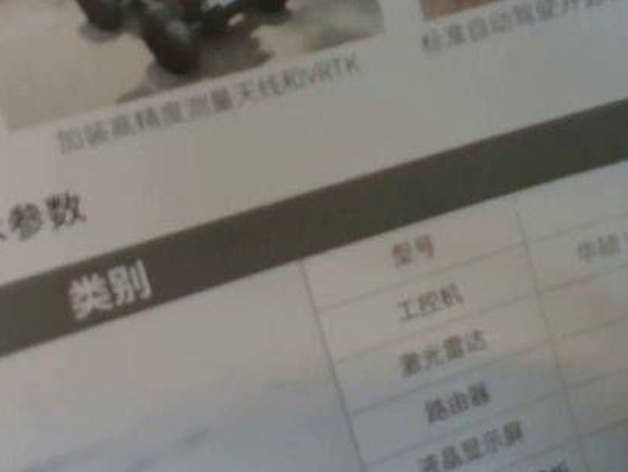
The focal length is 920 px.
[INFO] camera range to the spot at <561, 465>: 117 mm
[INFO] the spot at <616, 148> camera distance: 116 mm
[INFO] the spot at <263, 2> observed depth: 111 mm
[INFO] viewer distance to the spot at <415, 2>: 113 mm
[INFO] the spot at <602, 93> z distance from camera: 115 mm
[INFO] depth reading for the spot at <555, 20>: 115 mm
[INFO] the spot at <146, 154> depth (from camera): 110 mm
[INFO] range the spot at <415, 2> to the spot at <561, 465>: 61 mm
